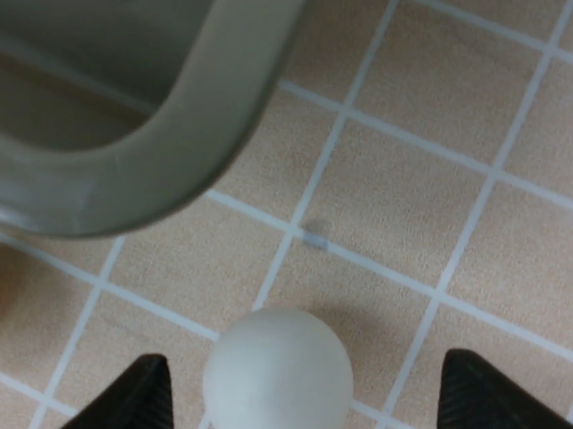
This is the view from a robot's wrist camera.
<question>I'd like to know the distance between the spot at pixel (x=439, y=183) and the spot at pixel (x=188, y=62).
A: 2.9 cm
B: 20.0 cm
C: 5.5 cm
D: 10.5 cm</question>
<answer>D: 10.5 cm</answer>
<question>Which one is less deep in the scene, the spot at pixel (x=499, y=345) or the spot at pixel (x=188, y=62)?
A: the spot at pixel (x=499, y=345)
B: the spot at pixel (x=188, y=62)</question>
<answer>B: the spot at pixel (x=188, y=62)</answer>
<question>Depth estimate for the spot at pixel (x=541, y=328), please.
A: 10.4 cm
B: 17.9 cm</question>
<answer>B: 17.9 cm</answer>
<question>Distance of the spot at pixel (x=426, y=11) from the lens?
A: 18.9 cm
B: 31.2 cm</question>
<answer>A: 18.9 cm</answer>
